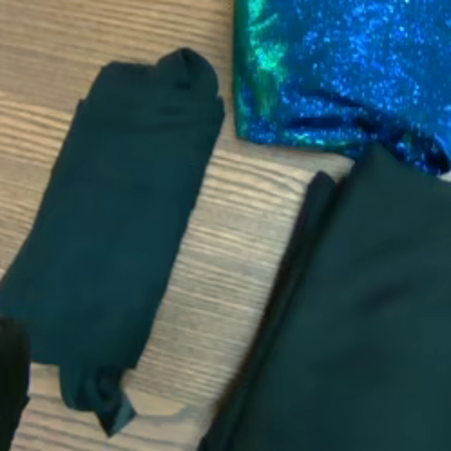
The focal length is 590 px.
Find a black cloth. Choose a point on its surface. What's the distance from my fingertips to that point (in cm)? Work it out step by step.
Where the fingertips would meet: pixel (301, 349), depth ≈ 9.5 cm
Black cloth: pixel (86, 278), depth ≈ 35.2 cm
Forward = object depth - fingertip depth = 35.2 - 9.5 = 25.7 cm
Right of the fingertips ≈ -13.2 cm
Down from the fingertips ≈ 4.8 cm
Distance = √(forward² + right² + down²) = √(25.7² + (-13.2)² + 4.8²) = 29.3 cm
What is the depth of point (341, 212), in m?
0.346
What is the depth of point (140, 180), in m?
0.371
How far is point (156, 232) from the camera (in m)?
0.367
